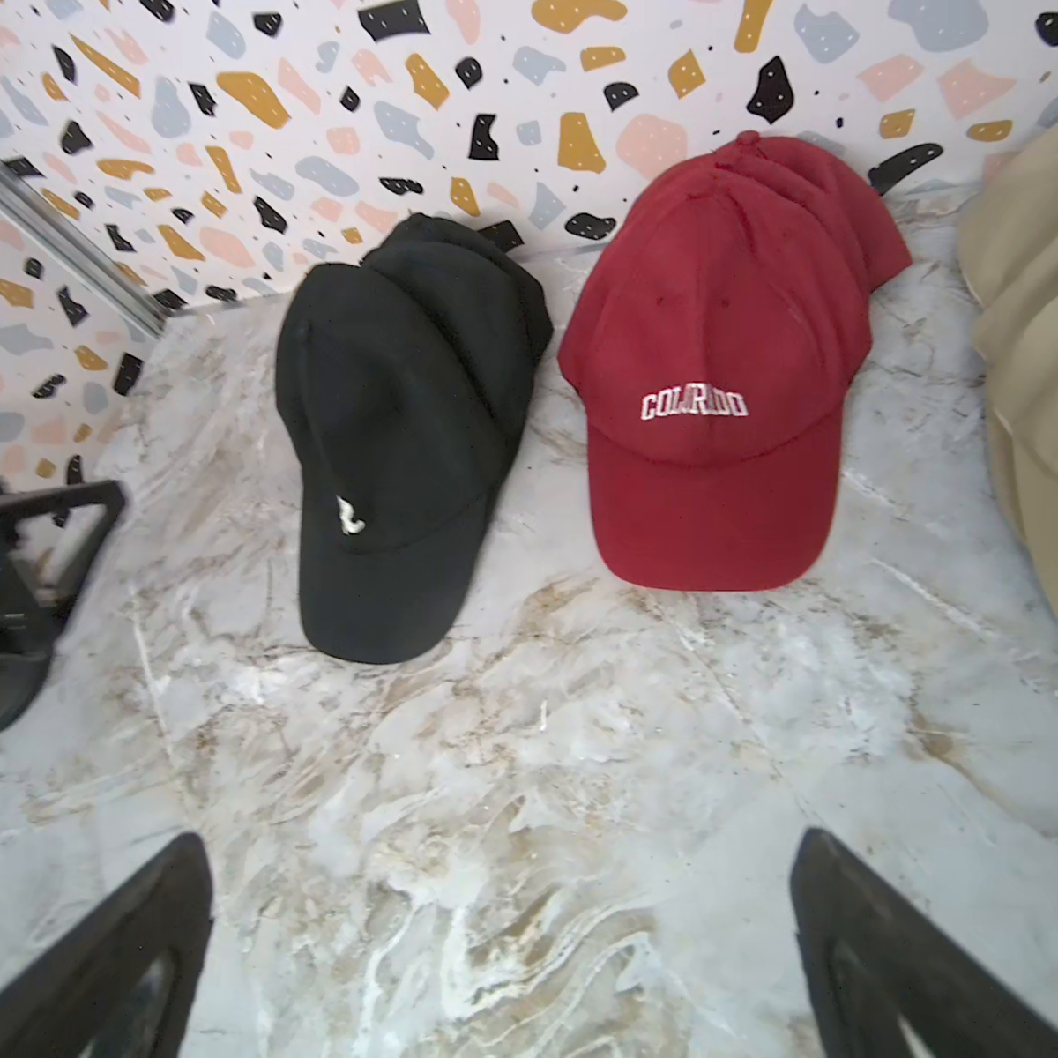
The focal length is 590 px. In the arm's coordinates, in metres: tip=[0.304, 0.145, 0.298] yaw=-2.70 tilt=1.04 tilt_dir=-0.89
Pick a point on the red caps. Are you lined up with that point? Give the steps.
Red caps: at (712, 367)
Spot straight below the gripper: (701, 888)
Gap right in the picture: about 0.057 m
Gap up in the picture: about 0.264 m
Picture right, in the arm's axes = (cos(yaw), sin(yaw)) = (cos(-2.70), sin(-2.70)) = (-0.904, -0.427)
Picture up, in the arm's axes = (-sin(yaw), cos(yaw)) = (0.427, -0.904)
Move = gap right * picture right + gap up * picture up = 0.057 * (-0.904, -0.427) + 0.264 * (0.427, -0.904) = (0.061, -0.263) m
New position = tip + move = (0.304, 0.145) + (0.061, -0.263) = (0.365, -0.118) m
Length of the move = sqrt(0.061^2 + (-0.263)^2) = 0.270 m
Lined up (within 0.02 m)? 0.270 >= 0.02, so no
